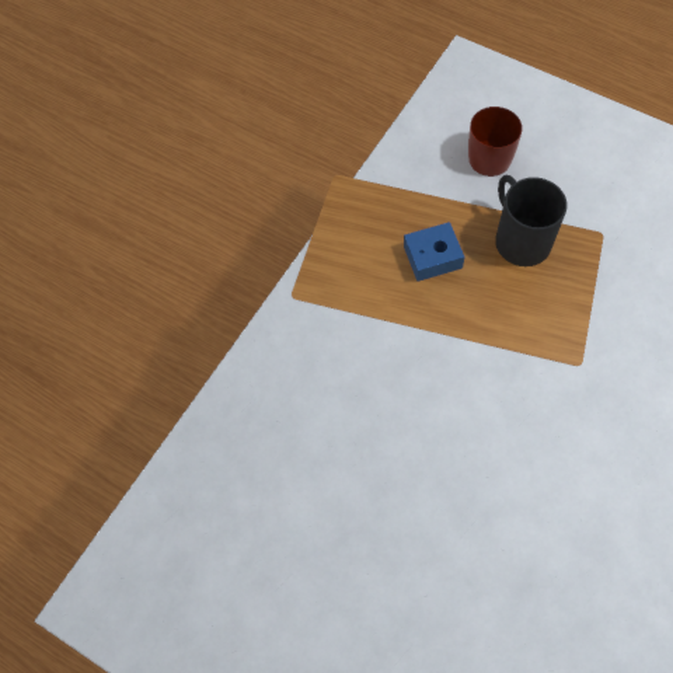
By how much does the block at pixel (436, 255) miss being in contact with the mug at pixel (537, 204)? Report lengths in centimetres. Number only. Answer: 6.0
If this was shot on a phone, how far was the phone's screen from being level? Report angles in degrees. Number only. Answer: 24
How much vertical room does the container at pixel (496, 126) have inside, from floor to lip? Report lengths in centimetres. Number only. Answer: 7.2
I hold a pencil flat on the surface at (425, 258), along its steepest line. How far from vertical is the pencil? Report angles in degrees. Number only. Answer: 89
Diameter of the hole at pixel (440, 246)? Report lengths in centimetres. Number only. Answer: 2.0
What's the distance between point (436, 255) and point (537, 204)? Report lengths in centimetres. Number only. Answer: 16.9
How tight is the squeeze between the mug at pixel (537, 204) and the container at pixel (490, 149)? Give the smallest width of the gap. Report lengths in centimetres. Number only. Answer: 4.5
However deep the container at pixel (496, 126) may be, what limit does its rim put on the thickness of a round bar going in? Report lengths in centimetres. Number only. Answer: 7.5
